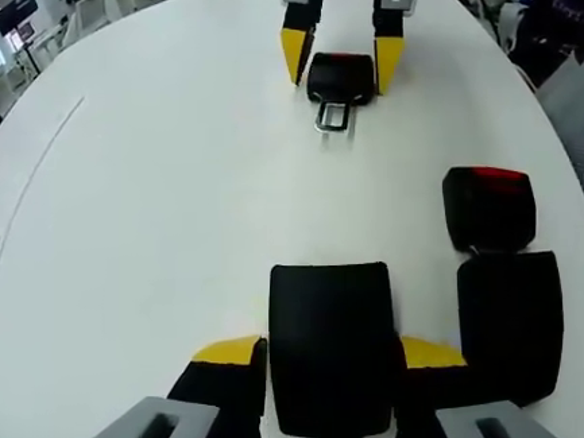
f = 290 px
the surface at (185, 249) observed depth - 170 mm.
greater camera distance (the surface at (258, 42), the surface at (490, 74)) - The surface at (258, 42).
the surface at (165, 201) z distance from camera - 190 mm.
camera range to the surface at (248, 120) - 216 mm.
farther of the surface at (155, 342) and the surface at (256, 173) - The surface at (256, 173).
